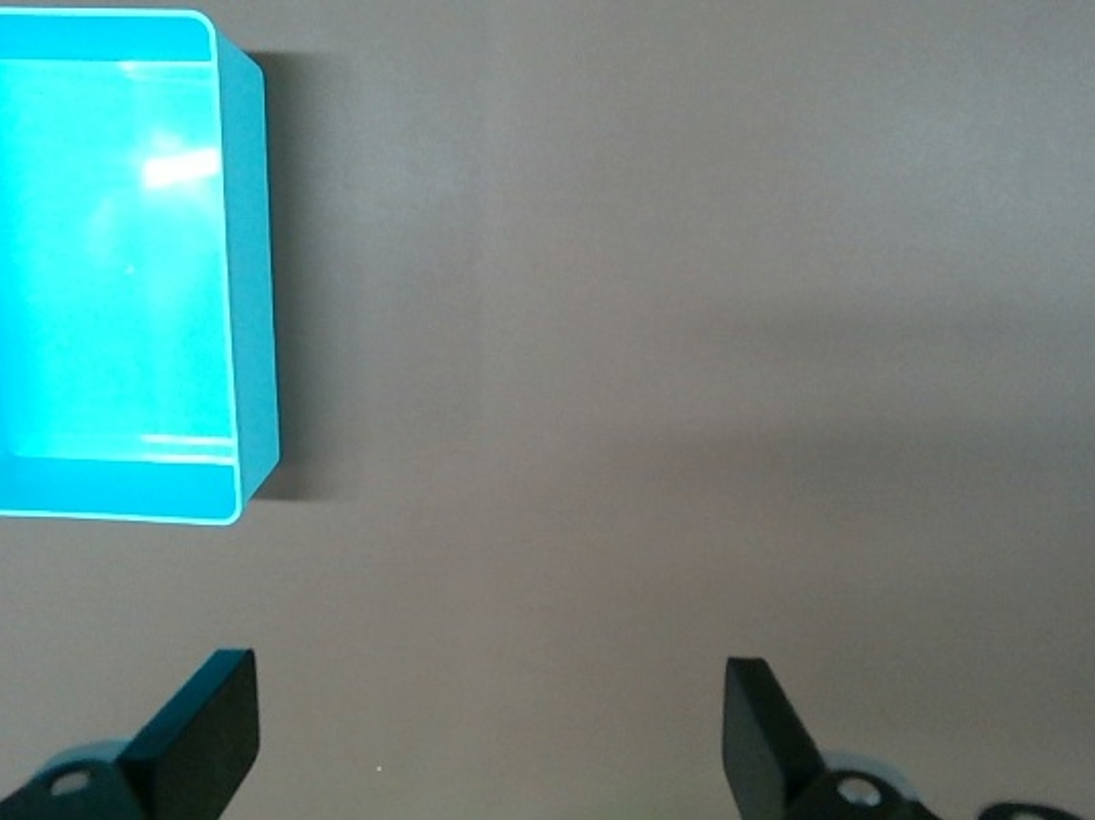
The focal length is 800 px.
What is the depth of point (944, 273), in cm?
58.0
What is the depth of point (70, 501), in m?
0.557
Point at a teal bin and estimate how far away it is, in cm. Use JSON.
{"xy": [76, 333], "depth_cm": 61.1}
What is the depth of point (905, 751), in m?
0.662
